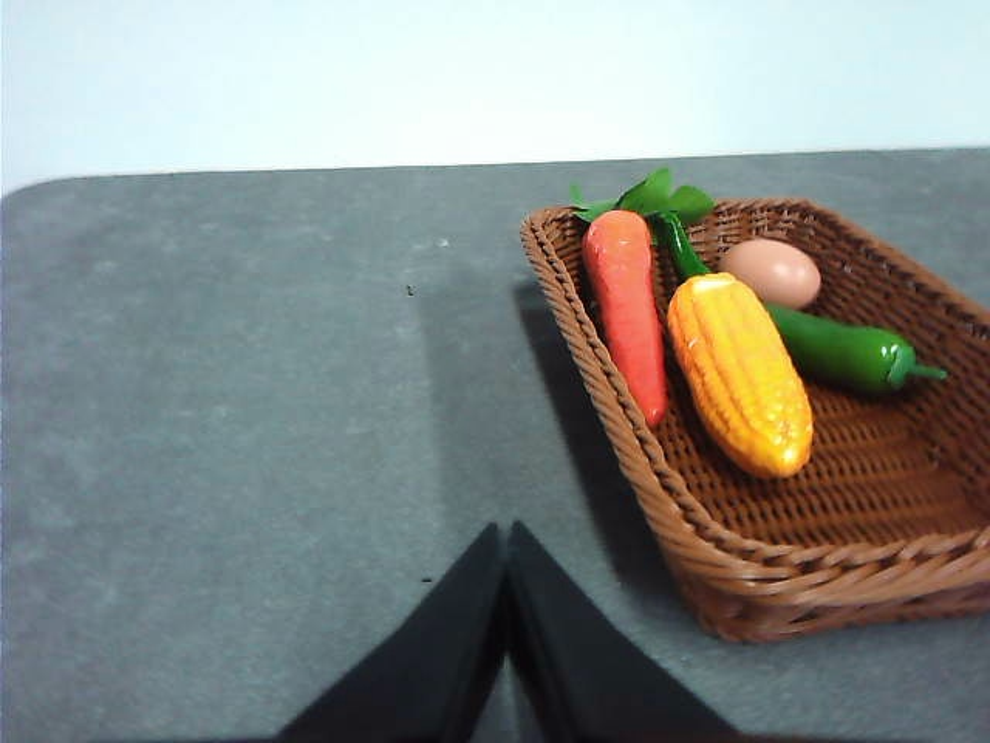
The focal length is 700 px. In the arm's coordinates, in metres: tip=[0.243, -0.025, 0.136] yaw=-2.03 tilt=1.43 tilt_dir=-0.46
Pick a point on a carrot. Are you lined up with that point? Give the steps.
Carrot: at (627, 301)
Where the gripper would land if lowered straight down: below the image
Gap right in the image ≈ 0.063 m
Gap up in the image ≈ 0.245 m
Image right, in the arm's axes = (cos(yaw), sin(yaw)) = (cos(-2.03), sin(-2.03)) = (-0.443, -0.896)
Image up, in the arm's axes = (-sin(yaw), cos(yaw)) = (0.896, -0.443)
Move = gap right · image right + gap up · image up = 0.063 · (-0.443, -0.896) + 0.245 · (0.896, -0.443) = (0.192, -0.165) m
Target = tip + move = (0.243, -0.025) + (0.192, -0.165) = (0.435, -0.190) m
Distance to move = √(0.192² + (-0.165)²) = 0.253 m
Lined up (within 0.02 m)? 0.253 ≥ 0.02, so no
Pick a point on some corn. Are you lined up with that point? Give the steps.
Corn: at (740, 373)
Where the gripper would land if lowered straight down: below the image
Gap right in the image ≈ 0.099 m
Gap up in the image ≈ 0.167 m
Image right, in the arm's axes = (cos(yaw), sin(yaw)) = (cos(-2.03), sin(-2.03)) = (-0.443, -0.896)
Image up, in the arm's axes = (-sin(yaw), cos(yaw)) = (0.896, -0.443)
Move = gap right · image right + gap up · image up = 0.099 · (-0.443, -0.896) + 0.167 · (0.896, -0.443) = (0.106, -0.163) m
Target = tip + move = (0.243, -0.025) + (0.106, -0.163) = (0.349, -0.188) m
Distance to move = √(0.106² + (-0.163)²) = 0.194 m
Lined up (within 0.02 m)? 0.194 ≥ 0.02, so no
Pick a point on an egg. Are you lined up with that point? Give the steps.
Egg: at (771, 273)
Where the gripper would land if lowered straight down: below the image
Gap right in the image ≈ 0.152 m
Gap up in the image ≈ 0.290 m
Image right, in the arm's axes = (cos(yaw), sin(yaw)) = (cos(-2.03), sin(-2.03)) = (-0.443, -0.896)
Image up, in the arm's axes = (-sin(yaw), cos(yaw)) = (0.896, -0.443)
Move = gap right · image right + gap up · image up = 0.152 · (-0.443, -0.896) + 0.290 · (0.896, -0.443) = (0.193, -0.265) m
Target = tip + move = (0.243, -0.025) + (0.193, -0.265) = (0.436, -0.290) m
Distance to move = √(0.193² + (-0.265)²) = 0.328 m
Lined up (within 0.02 m)? 0.328 ≥ 0.02, so no
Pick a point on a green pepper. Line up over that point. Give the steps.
Green pepper: at (836, 347)
Where the gripper would land if lowered straight down: below the image
Gap right in the image ≈ 0.162 m
Gap up in the image ≈ 0.216 m
Image right, in the arm's axes = (cos(yaw), sin(yaw)) = (cos(-2.03), sin(-2.03)) = (-0.443, -0.896)
Image up, in the arm's axes = (-sin(yaw), cos(yaw)) = (0.896, -0.443)
Move = gap right · image right + gap up · image up = 0.162 · (-0.443, -0.896) + 0.216 · (0.896, -0.443) = (0.122, -0.241) m
Target = tip + move = (0.243, -0.025) + (0.122, -0.241) = (0.365, -0.266) m
Distance to move = √(0.122² + (-0.241)²) = 0.270 m
Lined up to begin with (within 0.02 m)? 0.270 ≥ 0.02, so no
